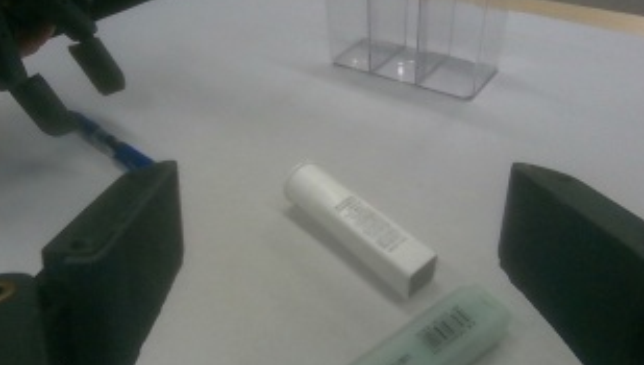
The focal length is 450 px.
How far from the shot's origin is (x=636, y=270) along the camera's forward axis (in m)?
0.069

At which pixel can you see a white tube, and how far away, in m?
(359, 226), 0.220 m

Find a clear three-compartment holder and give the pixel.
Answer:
(422, 5)

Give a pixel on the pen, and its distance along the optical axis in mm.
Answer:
(113, 149), 306 mm

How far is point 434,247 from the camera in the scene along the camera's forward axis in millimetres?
235

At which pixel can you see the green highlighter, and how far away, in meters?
(411,349), 0.178 meters

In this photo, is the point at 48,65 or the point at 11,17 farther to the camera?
the point at 48,65

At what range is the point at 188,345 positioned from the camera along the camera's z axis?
0.665 feet

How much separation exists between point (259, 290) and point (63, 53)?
381 mm

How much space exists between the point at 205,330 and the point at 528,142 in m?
0.222

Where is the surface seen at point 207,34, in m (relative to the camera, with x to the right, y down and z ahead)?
(-0.119, -0.154, 0.458)

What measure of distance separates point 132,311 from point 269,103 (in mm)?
291

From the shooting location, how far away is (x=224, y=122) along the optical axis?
335 millimetres

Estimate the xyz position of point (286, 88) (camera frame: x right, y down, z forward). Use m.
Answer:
(-0.029, -0.077, 0.365)

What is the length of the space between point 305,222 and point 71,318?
19.2cm

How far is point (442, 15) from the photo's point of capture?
0.988 feet

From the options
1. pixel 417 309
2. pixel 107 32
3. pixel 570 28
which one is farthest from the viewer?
pixel 107 32

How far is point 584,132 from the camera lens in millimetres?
296

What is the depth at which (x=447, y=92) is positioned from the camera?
1.103 feet

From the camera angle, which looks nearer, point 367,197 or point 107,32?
point 367,197

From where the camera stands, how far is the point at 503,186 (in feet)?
0.866
